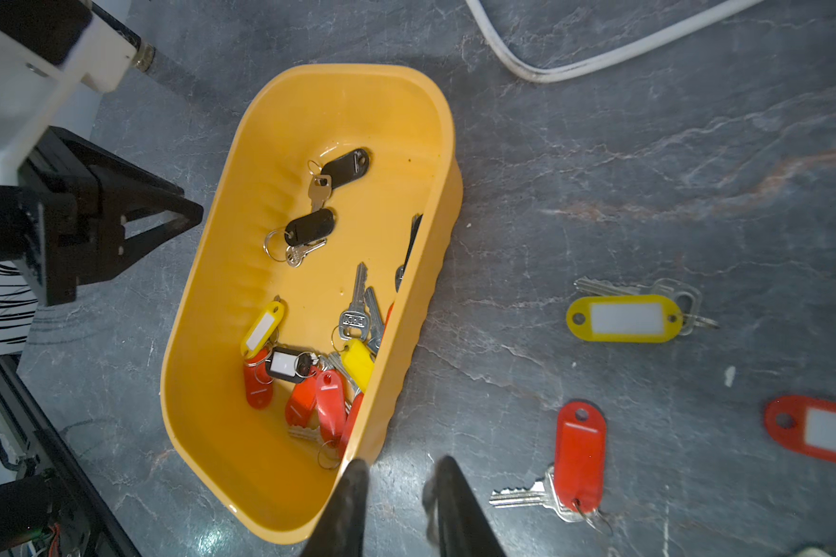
Suppose a calibration error shifted a marker from the yellow tag at [358, 363] to the yellow-tagged key at [630, 317]. In which direction is the shift, left or right?
right

If the image were mirrored left to right before planning, on which side, right or left, would the yellow-tagged key at [630, 317] appear?
left

In image coordinates where x increases rightward, what sign, negative or positive, does the horizontal displacement from the yellow tag at [358, 363] to the red-tagged key at [580, 422] have?
positive

